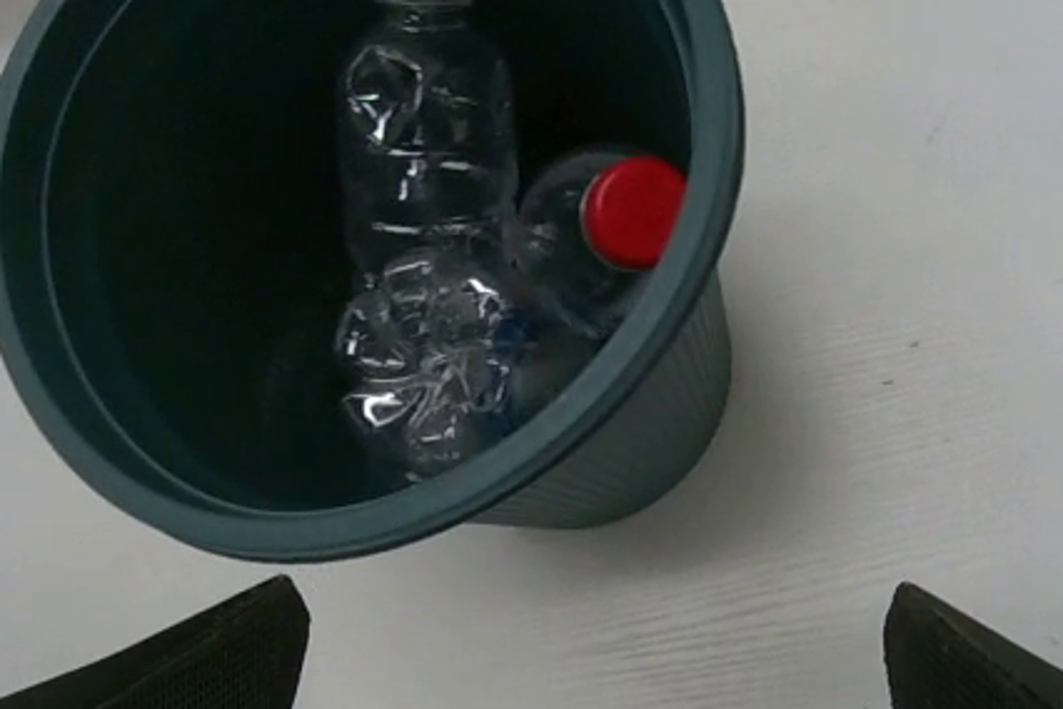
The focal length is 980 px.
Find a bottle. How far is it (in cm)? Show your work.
Position in the image: (422, 86)
Endpoints: (341, 104), (510, 93)
Apparent span = √((510 - 341)² + (104 - 93)²) = 169 px
Actual span ≈ 5.8 cm
Distance from the camera = focal length · actual span / apparent span = 980 · 5.8 / 169 = 33.6 cm
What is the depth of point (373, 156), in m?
0.331
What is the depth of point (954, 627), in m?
0.120
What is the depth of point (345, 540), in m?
0.234
